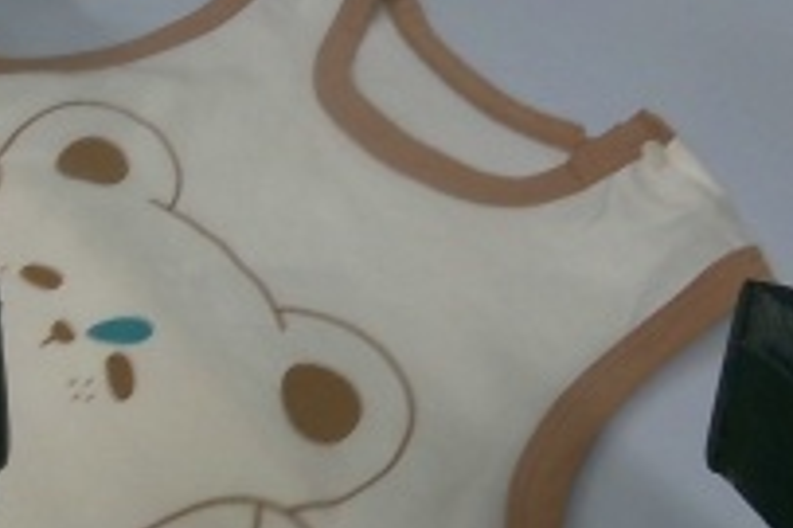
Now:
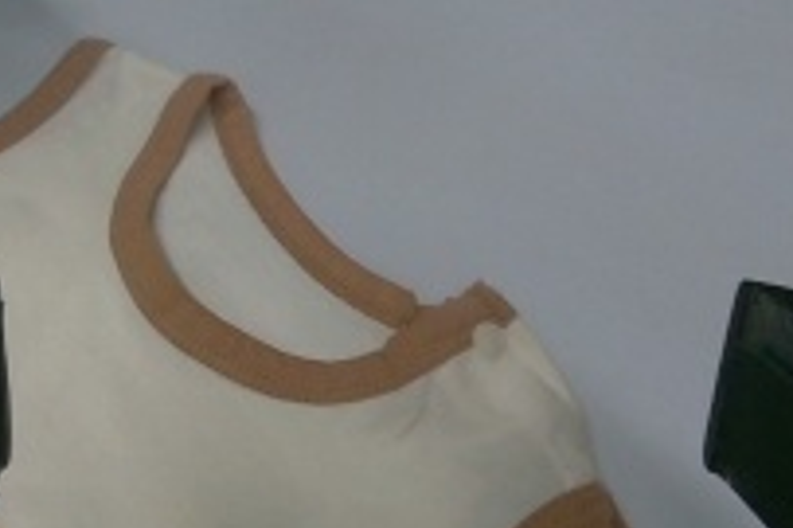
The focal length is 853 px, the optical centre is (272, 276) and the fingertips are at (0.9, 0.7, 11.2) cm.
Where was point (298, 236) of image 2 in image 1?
[474, 90]
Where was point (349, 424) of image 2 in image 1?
[543, 218]
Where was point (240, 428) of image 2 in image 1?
[451, 223]
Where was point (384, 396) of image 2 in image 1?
[571, 197]
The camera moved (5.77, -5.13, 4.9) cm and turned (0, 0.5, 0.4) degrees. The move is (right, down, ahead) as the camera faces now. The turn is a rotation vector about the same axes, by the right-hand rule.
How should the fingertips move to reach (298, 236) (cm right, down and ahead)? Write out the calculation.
In image 1: (474, 90)
Lens distortion: small
Corrected for the turn = (474, 90) rotated by (0, -0.5, -0.4) degrees = (465, 89)
Disparity in x = 465 - 298 = 167 px
Pixels from centre = 465 - 272 = 193 px
Depth = (focal length * move right - pixels from centre * move ahead) / disparity = (853 * 5.77 - 193 * 4.9) / 167 = (4921.81 - 945.7) / 167 = 3976.11 / 167 = 23.8 cm
Right of the camera = (x - centre x) * depth / focal length = (298 - 272) * 23.8 / 853 = 0.7 cm
Down from the camera = (y - centre y) * depth / focal length = (236 - 276) * 23.8 / 853 = -1.1 cm
Offset = (right, down, depth) - fingertips = (0.7, -1.1, 23.8) - (0.9, 0.7, 11.2) = (-0.2, -1.8, 12.6) cm
Is that point where the fingertips would close? no
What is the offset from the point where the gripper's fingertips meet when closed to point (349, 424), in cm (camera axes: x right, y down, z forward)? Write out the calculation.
In image 1: (543, 218)
Lens distortion: small
Corrected for the turn = (543, 218) rotated by (0, -0.5, -0.4) degrees = (534, 216)
Disparity in y = 216 - 424 = -208 px
Pixels from centre = 216 - 276 = -60 px
Depth = (focal length * move down - pixels from centre * move ahead) / disparity = (853 * (-5.13) - (-60) * 4.9) / (-208) = (-4375.89 - (-294)) / (-208) = -4081.89 / (-208) = 19.6 cm
Right of the camera = (x - centre x) * depth / focal length = (349 - 272) * 19.6 / 853 = 1.8 cm
Down from the camera = (y - centre y) * depth / focal length = (424 - 276) * 19.6 / 853 = 3.4 cm
Offset = (right, down, depth) - fingertips = (1.8, 3.4, 19.6) - (0.9, 0.7, 11.2) = (0.9, 2.7, 8.4) cm
Is that point where the fingertips would close? no
